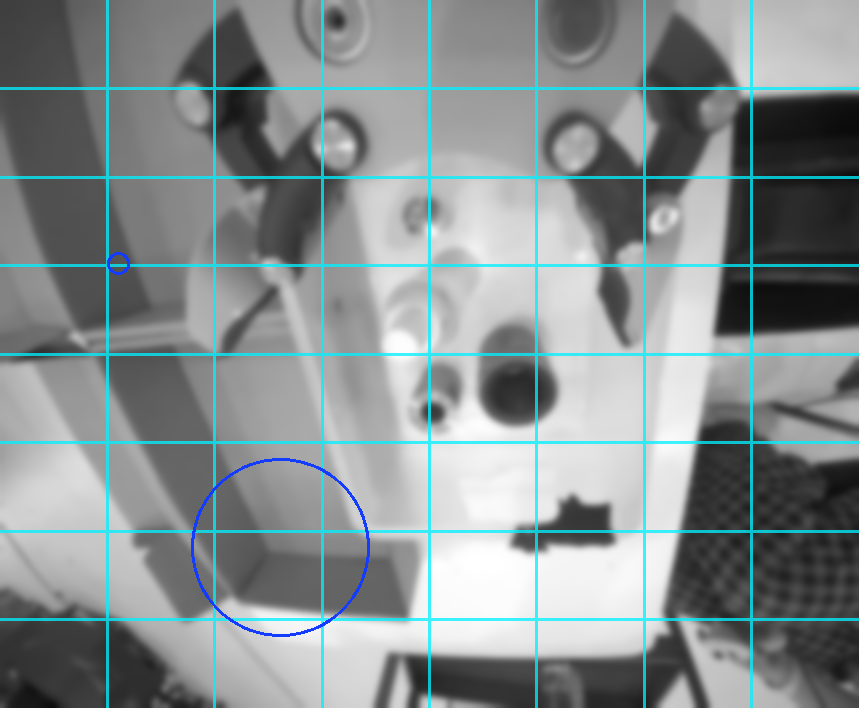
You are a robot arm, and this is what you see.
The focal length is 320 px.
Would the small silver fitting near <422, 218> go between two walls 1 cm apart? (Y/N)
N
